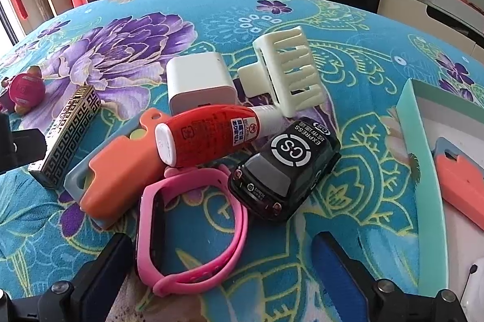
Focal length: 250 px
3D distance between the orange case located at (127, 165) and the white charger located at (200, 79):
7 centimeters
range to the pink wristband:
10 centimeters
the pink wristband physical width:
5 centimeters
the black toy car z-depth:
10 centimeters
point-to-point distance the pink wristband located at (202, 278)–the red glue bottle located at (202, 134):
6 centimeters
